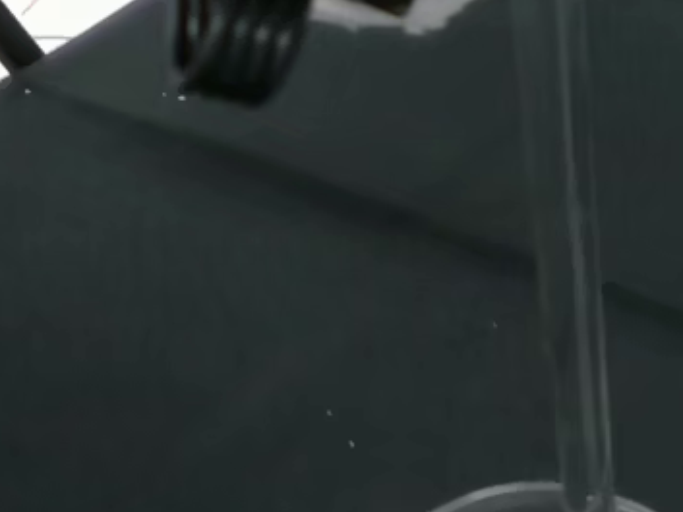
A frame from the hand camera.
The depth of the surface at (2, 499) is 370 millimetres.
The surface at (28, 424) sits 394 millimetres from the camera.
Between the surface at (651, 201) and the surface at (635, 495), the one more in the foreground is the surface at (635, 495).
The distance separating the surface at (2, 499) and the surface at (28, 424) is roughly 31 millimetres.
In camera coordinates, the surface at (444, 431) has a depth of 370 millimetres.
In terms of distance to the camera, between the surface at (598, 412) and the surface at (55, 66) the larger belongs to the surface at (55, 66).
